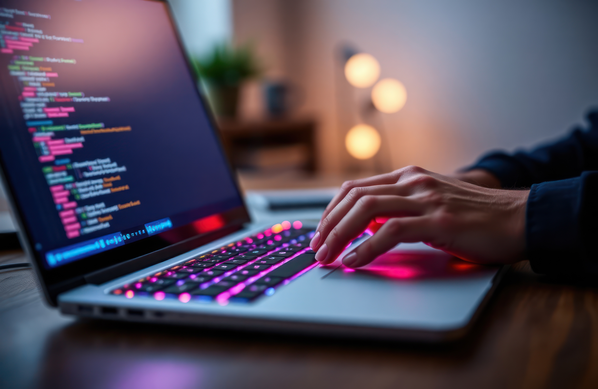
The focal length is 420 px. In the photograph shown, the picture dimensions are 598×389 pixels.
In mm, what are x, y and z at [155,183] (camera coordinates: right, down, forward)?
(-189, -15, 558)

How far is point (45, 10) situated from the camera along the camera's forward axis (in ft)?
1.63

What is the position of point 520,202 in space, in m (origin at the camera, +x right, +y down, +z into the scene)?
(0.24, 0.01, 0.47)

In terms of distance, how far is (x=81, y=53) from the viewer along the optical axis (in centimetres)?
52

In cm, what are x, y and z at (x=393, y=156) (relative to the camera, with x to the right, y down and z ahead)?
(61, -24, 272)

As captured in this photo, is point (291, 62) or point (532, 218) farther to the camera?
point (291, 62)

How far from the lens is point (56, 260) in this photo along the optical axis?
0.41m

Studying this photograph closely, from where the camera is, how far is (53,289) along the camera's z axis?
388mm

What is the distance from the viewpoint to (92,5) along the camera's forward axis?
56 cm

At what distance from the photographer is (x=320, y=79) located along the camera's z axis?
286 cm

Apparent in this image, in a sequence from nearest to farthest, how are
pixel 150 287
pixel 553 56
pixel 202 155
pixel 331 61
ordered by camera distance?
1. pixel 150 287
2. pixel 202 155
3. pixel 553 56
4. pixel 331 61

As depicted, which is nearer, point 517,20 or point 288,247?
point 288,247

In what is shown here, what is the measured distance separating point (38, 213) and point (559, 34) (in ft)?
8.18

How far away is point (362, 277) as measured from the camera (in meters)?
0.41

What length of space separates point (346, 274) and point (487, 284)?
0.13m

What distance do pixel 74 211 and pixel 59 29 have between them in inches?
9.1

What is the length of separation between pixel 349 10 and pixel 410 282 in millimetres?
2595

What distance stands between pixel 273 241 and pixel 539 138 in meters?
2.19

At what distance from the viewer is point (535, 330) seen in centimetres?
32

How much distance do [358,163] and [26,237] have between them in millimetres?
2566

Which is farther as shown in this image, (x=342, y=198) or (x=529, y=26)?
(x=529, y=26)

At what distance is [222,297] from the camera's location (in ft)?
1.16

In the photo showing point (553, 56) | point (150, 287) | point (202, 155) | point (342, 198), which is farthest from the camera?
point (553, 56)
